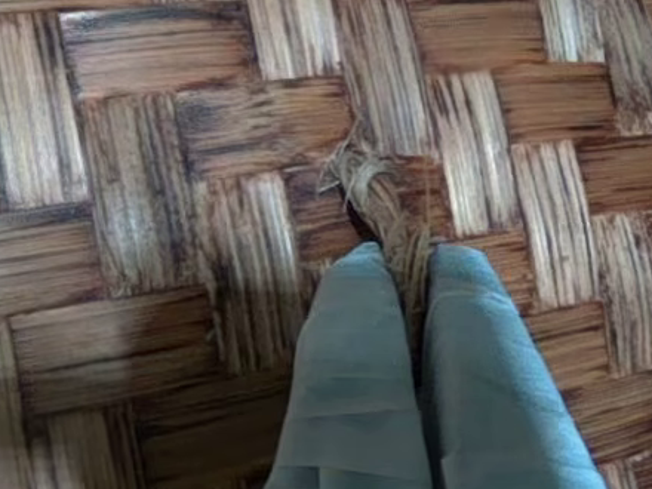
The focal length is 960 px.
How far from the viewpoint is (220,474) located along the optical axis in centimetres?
15.3

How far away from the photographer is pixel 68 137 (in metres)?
0.153

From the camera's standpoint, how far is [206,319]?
157 millimetres

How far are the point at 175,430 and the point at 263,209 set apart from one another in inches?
1.55

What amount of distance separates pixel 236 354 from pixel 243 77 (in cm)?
4.7

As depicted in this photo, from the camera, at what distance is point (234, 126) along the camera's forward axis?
0.539ft

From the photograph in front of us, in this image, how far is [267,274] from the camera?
0.161 metres

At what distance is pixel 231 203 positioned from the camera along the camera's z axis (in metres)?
0.161

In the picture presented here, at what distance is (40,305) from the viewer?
0.147 metres

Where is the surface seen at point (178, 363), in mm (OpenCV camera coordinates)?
(-24, 19, 154)

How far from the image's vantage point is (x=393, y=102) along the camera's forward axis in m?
0.175

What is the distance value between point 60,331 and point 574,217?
96 millimetres

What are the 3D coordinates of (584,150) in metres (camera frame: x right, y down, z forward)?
(0.049, -0.018, 0.185)

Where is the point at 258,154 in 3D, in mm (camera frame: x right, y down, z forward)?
(-12, -15, 165)

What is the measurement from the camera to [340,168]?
16.9 centimetres
